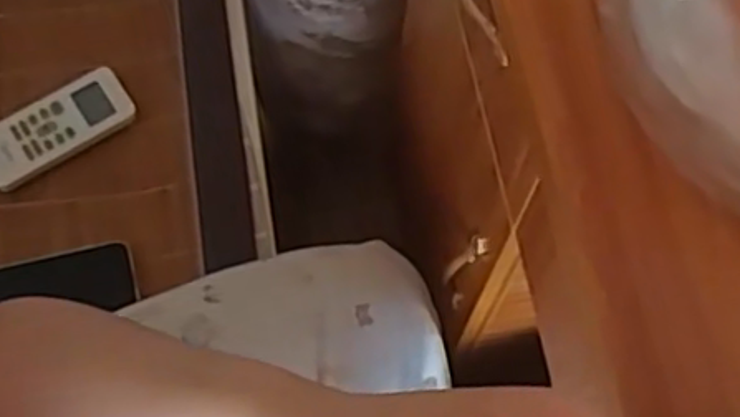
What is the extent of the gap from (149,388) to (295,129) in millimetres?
866

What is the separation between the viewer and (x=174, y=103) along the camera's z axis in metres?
0.803

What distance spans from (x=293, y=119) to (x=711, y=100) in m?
0.812

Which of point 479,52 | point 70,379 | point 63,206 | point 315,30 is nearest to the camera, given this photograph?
point 70,379

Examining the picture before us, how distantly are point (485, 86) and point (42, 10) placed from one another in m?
0.437

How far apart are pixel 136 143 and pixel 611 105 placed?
0.466 m

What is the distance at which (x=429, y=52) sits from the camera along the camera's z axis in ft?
2.910

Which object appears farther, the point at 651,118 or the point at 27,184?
the point at 27,184

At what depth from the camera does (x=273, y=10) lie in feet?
3.064

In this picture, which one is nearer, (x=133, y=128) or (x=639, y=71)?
(x=639, y=71)

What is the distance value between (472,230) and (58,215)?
0.339 metres

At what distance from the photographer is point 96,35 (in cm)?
83.6

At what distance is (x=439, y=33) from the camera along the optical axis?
0.877 m

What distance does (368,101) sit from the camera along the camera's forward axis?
113.4cm

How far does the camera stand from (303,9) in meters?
0.929

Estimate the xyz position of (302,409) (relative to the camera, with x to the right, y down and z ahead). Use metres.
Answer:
(-0.021, 0.061, 0.287)

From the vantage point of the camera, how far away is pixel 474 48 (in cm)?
62.5

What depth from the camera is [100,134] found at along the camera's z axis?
0.787 meters

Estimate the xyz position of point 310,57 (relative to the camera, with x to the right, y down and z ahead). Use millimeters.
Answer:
(-64, -161, 1019)

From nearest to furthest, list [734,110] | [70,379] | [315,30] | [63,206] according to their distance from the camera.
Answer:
[70,379]
[734,110]
[63,206]
[315,30]

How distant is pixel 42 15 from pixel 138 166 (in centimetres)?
18.1

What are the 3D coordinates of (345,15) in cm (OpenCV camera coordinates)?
(-2.5, -18.9, 94.4)

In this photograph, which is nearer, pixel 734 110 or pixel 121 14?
pixel 734 110
